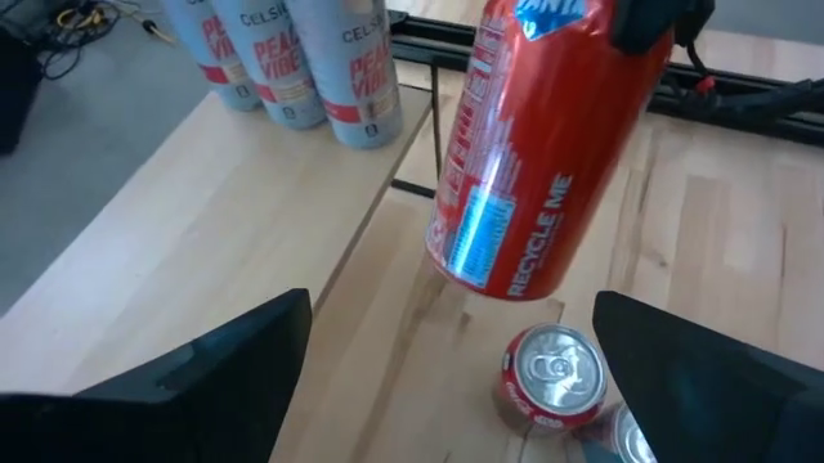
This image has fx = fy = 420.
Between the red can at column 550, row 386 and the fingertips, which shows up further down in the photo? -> The red can at column 550, row 386 is further down in the photo.
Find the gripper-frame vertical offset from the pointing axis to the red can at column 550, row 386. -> For the arm to point straight at the red can at column 550, row 386, its up/down shift in the end effector's frame is 0.114 metres down.
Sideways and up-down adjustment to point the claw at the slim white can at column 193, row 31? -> 0.166 metres left and 0.091 metres up in the gripper frame.
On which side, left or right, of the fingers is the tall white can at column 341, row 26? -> Left, that's it.
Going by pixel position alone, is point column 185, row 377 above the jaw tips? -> No.
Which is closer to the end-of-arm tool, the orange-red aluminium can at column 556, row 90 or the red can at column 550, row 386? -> Nearer: the orange-red aluminium can
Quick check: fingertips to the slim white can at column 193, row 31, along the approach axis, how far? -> The slim white can at column 193, row 31 is 0.223 metres ahead.
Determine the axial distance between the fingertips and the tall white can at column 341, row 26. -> Approx. 0.162 metres.
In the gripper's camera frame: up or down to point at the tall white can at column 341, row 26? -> Should be up.
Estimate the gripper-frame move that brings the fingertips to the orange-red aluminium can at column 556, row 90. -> In the end effector's frame, the offset from the fingertips to the orange-red aluminium can at column 556, row 90 is 0.034 metres right, 0.054 metres up and 0.040 metres forward.
